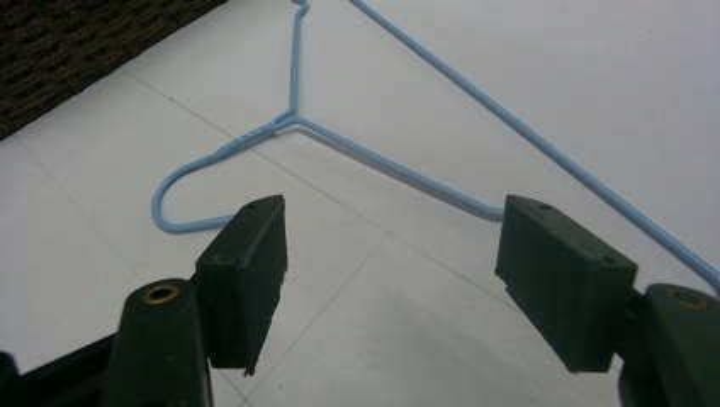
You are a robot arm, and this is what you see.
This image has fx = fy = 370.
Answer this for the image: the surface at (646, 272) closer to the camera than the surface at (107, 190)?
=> yes
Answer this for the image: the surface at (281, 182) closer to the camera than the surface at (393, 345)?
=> no
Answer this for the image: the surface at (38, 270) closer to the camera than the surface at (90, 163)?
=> yes
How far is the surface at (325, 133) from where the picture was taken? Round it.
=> Its depth is about 22 cm.
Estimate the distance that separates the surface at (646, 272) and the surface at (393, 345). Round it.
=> It's about 11 cm.
